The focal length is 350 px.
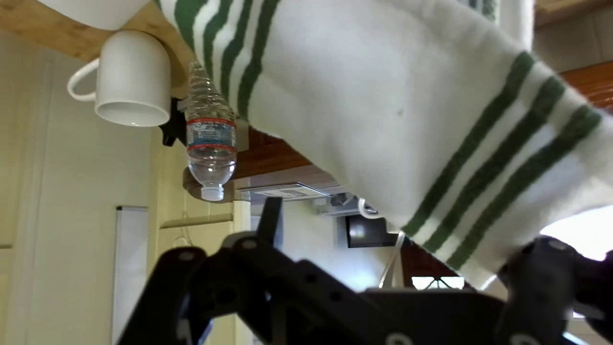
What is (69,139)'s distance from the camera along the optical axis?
1.469 m

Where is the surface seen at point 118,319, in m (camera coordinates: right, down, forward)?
(-0.810, 0.620, 1.499)

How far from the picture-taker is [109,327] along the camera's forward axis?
4.805ft

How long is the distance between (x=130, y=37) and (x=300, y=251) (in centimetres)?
251.6

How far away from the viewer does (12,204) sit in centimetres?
127.3

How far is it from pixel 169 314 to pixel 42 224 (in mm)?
1599

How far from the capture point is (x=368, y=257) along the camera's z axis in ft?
12.251

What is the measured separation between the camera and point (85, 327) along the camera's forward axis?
1.392 m

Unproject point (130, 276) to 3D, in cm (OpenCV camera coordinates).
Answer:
(-79.7, 46.0, 157.4)

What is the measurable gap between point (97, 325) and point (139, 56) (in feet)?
4.690

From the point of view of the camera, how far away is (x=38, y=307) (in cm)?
128.0

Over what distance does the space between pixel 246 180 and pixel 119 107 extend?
21.7 cm

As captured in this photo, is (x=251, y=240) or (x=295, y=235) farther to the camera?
(x=295, y=235)

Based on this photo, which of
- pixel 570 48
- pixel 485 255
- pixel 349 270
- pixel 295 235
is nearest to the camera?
pixel 485 255

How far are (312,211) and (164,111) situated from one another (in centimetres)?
266.3

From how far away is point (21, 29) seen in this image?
40.8 cm

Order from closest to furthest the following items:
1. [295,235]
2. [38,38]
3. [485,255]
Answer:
[485,255] → [38,38] → [295,235]

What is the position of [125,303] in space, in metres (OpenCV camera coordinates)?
(-0.797, 0.565, 1.533)

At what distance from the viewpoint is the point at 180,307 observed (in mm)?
86

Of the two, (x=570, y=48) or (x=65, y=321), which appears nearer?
(x=570, y=48)

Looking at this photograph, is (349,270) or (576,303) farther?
(349,270)

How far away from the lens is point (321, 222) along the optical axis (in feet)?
10.254
